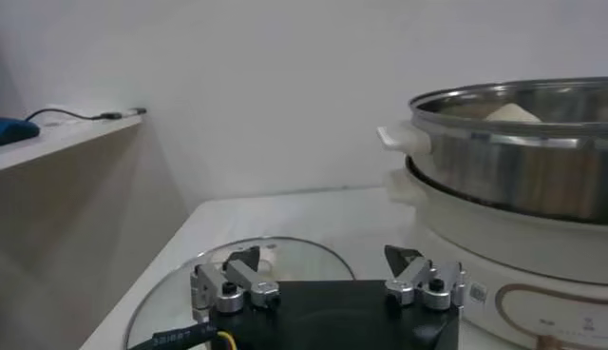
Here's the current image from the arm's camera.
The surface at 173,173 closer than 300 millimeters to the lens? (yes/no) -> No.
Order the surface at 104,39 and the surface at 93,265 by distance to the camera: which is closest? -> surface at 104,39
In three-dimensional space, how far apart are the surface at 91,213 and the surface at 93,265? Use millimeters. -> 155
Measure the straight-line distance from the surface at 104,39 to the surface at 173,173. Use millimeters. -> 293
